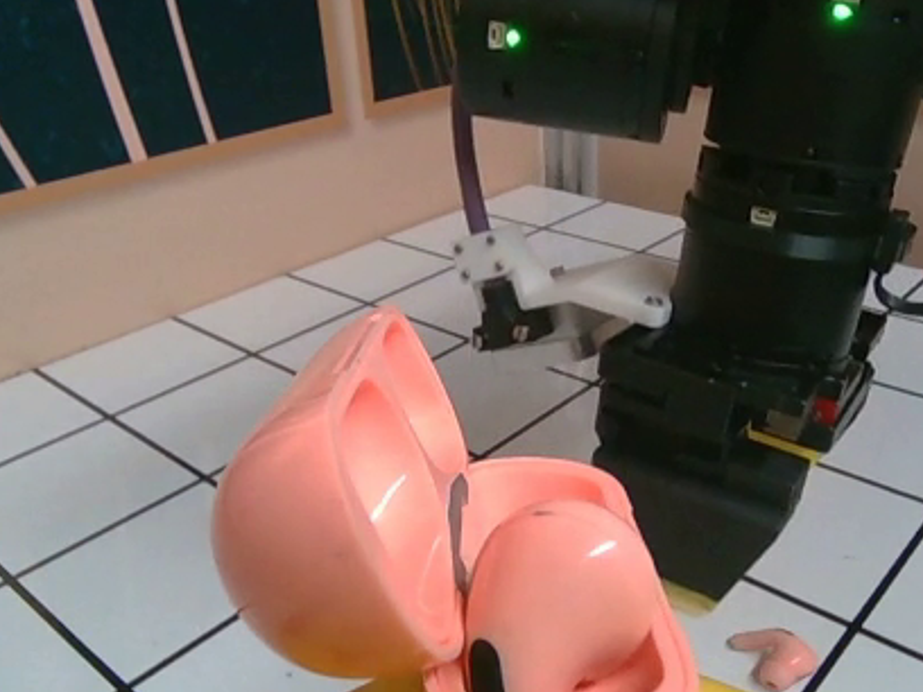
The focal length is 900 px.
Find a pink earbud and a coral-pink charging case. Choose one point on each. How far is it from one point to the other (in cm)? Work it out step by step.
Pink earbud: at (564, 598), depth ≈ 6.7 cm
Coral-pink charging case: at (333, 507), depth ≈ 5.7 cm
Gap across the image ≈ 1.7 cm
Depth gap = 6.7 - 5.7 = 1.0 cm
Distance = √(gap across the image² + depth gap²) = √(1.7² + 1.0²) = 2.0 cm
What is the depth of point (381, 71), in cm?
71.7
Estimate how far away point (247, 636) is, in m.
0.358
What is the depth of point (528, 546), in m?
0.068
